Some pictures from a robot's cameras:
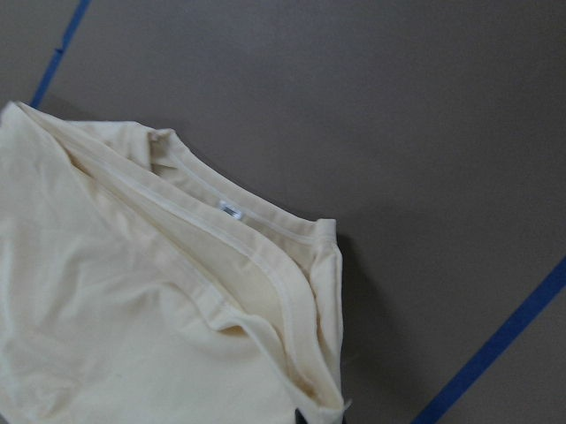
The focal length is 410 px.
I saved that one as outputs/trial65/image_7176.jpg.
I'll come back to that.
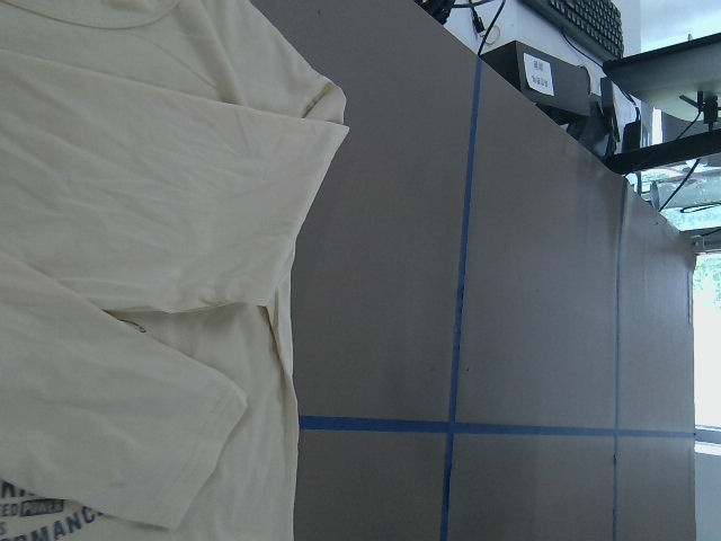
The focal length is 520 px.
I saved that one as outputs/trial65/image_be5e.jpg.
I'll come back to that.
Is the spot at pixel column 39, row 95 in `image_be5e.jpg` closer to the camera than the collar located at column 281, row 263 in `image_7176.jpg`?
no
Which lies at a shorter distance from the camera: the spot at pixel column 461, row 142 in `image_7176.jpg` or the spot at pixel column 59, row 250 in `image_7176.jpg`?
the spot at pixel column 461, row 142 in `image_7176.jpg`
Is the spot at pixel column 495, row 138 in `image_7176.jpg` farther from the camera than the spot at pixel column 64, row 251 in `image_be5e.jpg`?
no
